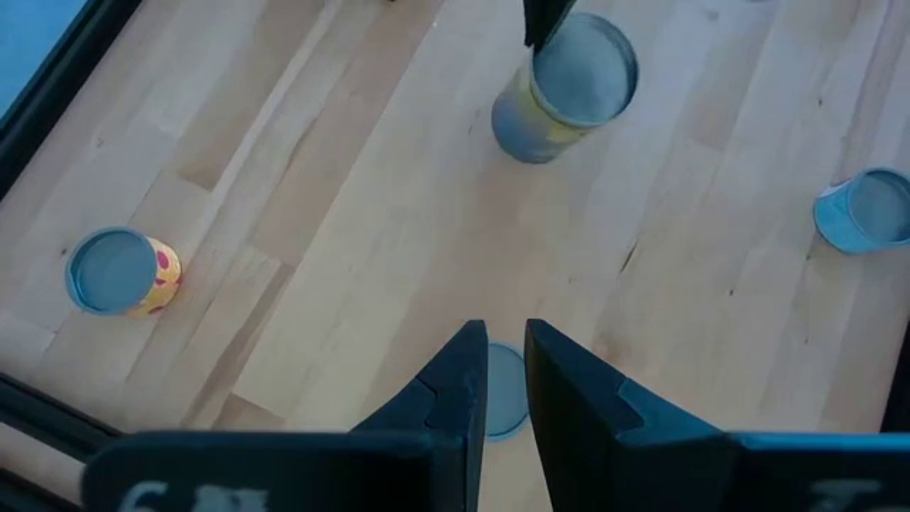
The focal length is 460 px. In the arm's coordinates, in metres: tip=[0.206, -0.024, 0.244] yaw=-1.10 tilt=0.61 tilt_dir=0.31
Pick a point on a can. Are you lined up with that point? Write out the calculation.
Can: pixel (121, 265)
Spot straight below the gripper: (436, 368)
Offset right in the image ≈ -0.231 m
Offset up in the image ≈ 0.073 m
Image right, in the arm's axes = (cos(yaw), sin(yaw)) = (cos(-1.10), sin(-1.10)) = (0.454, -0.891)
Image up, in the arm's axes = (-sin(yaw), cos(yaw)) = (0.891, 0.454)
Move = offset right × image right + offset up × image up = -0.231 × (0.454, -0.891) + 0.073 × (0.891, 0.454) = (-0.040, 0.239) m
Target = tip + move = (0.206, -0.024) + (-0.040, 0.239) = (0.166, 0.215) m
Length of the move = √((-0.040)² + 0.239²) = 0.242 m
Lined up (within 0.02 m)? 0.242 ≥ 0.02, so no
